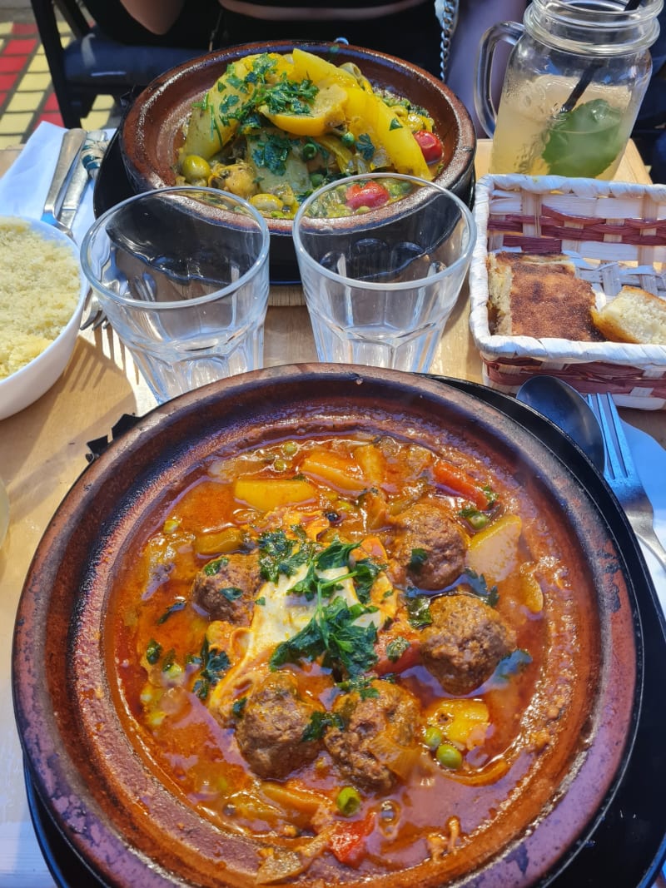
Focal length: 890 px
1. Depth order question: does the meatball @ (372, 733) come after the metal spoon @ (566, 413) going away from the camera? Return a boolean.
False
2. The empty drinking glass @ (182, 283) and the knife @ (77, 184): which one is nearer to the camera?
empty drinking glass
3. How far into the scene is the piece of bread @ (539, 297), counting from the camera? (in centimeters) Roughly is fine. Number only.
44
4. Need to know if the surface at (560, 328) is further from the camera than the surface at (57, 189). Return a boolean.
False
5. what is distance of the surface at (290, 597) to the camera
(in centimeters) Roughly is fine. Number only.
32
6. What depth would a depth sensor at the camera report for the surface at (503, 379)? (in centimeters) Roughly is fine. Number only.
42
